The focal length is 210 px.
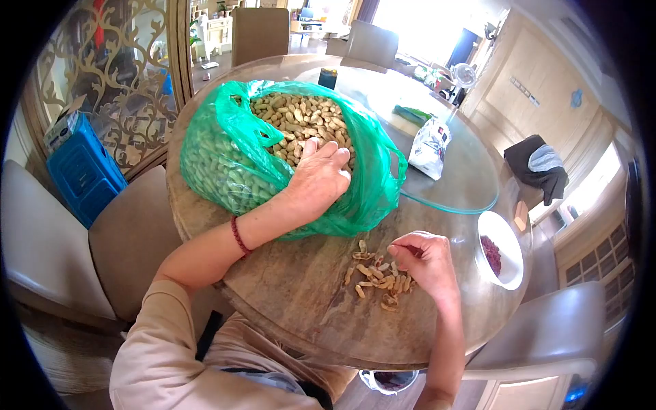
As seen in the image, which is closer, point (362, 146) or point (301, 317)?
point (301, 317)

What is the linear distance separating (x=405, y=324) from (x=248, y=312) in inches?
9.99

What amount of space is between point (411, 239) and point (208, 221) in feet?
1.07

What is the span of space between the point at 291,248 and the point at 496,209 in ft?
2.18

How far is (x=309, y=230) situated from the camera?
0.31m

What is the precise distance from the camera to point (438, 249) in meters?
0.24

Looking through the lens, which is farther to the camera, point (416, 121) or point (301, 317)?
point (416, 121)

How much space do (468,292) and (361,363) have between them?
0.895 feet

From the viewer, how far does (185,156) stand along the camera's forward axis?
301mm

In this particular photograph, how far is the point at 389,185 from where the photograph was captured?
35.7 cm

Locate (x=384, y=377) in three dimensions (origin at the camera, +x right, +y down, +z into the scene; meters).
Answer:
(0.288, 0.761, 0.699)

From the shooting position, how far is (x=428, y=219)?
1.431ft

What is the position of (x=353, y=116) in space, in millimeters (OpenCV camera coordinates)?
(58, -170, 352)

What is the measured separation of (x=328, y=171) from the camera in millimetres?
261

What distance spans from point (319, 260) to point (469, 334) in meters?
0.35

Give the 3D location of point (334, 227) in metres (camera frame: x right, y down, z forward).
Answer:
(0.019, 0.026, 0.309)

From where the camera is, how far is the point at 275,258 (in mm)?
320

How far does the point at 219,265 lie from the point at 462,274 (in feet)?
1.52

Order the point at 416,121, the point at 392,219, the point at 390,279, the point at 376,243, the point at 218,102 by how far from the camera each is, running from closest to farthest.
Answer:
1. the point at 218,102
2. the point at 390,279
3. the point at 376,243
4. the point at 392,219
5. the point at 416,121

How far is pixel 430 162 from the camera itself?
425mm

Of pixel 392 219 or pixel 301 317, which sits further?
pixel 392 219

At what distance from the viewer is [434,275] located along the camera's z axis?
0.23 m

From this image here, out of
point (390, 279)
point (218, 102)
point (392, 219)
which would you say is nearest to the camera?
point (218, 102)
